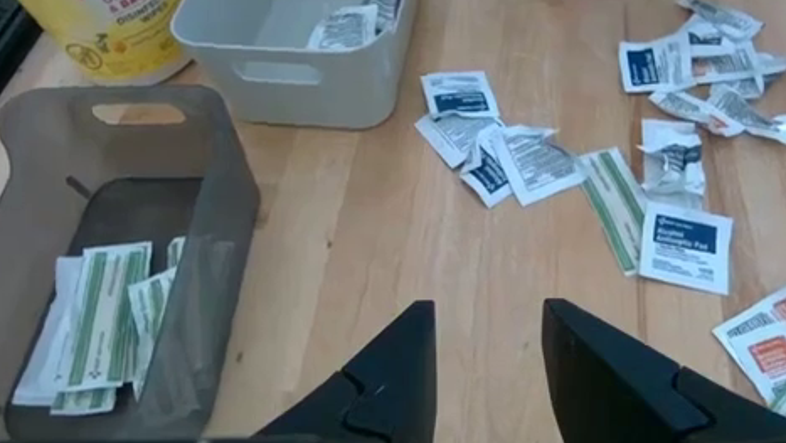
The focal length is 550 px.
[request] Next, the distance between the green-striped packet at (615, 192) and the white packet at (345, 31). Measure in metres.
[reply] roughly 0.232 metres
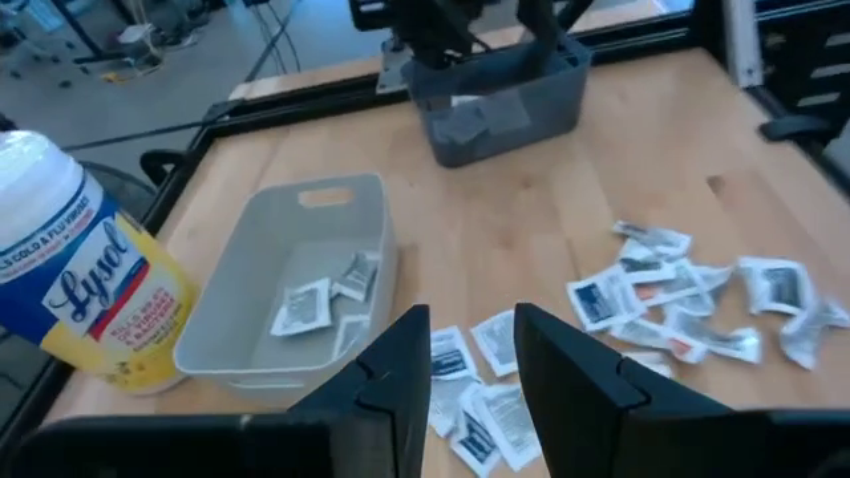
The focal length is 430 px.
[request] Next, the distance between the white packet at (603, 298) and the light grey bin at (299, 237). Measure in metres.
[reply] roughly 0.300 metres
